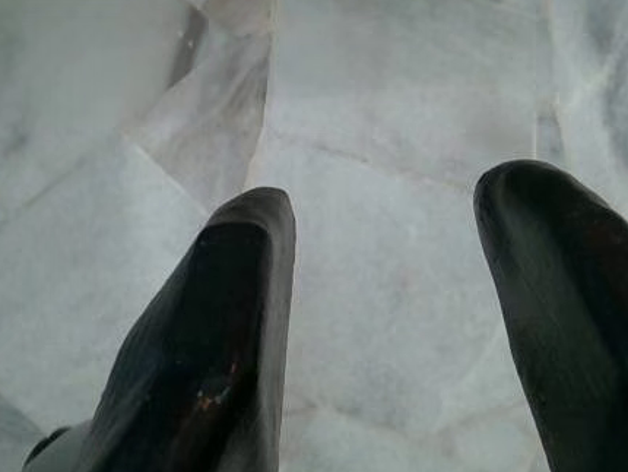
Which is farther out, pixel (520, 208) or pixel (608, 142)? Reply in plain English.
Farther: pixel (608, 142)
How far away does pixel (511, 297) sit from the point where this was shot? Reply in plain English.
The camera is 8.8 cm from pixel (511, 297).
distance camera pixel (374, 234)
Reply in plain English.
It's roughly 63.9 cm from the lens.
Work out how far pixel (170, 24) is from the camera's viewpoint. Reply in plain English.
It's about 66.2 cm away.
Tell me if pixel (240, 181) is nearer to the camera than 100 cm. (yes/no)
yes
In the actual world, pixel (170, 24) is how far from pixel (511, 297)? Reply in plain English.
Best guess: 65.7 cm.
